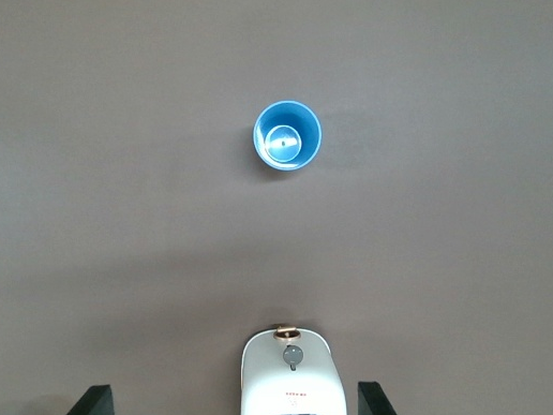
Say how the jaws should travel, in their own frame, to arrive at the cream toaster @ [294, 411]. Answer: right: 5.1 centimetres, then down: 18.2 centimetres, then forward: 31.0 centimetres
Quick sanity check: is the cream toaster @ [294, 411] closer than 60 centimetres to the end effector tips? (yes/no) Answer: yes
